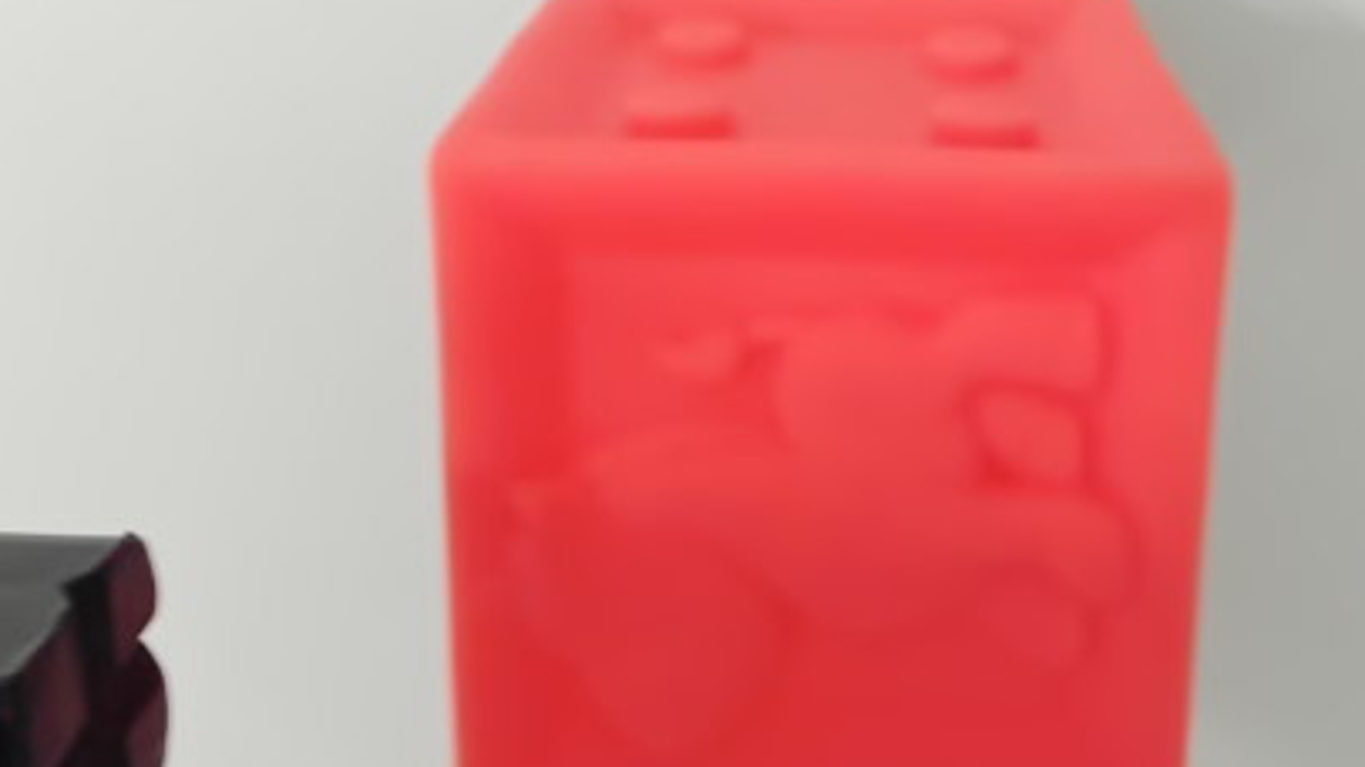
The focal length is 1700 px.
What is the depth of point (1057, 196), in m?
0.115
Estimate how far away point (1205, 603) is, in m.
0.239
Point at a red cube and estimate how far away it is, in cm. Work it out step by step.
Position in the image: (832, 274)
Endpoints: (449, 399), (1209, 407)
Span in the image = √((1209 - 449)² + (407 - 399)²) = 760 px
Actual span ≈ 5.3 cm
Depth = focal length × actual span / span in the image = 1700 × 5.3 / 760 = 11.9 cm
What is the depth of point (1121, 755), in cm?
12.5
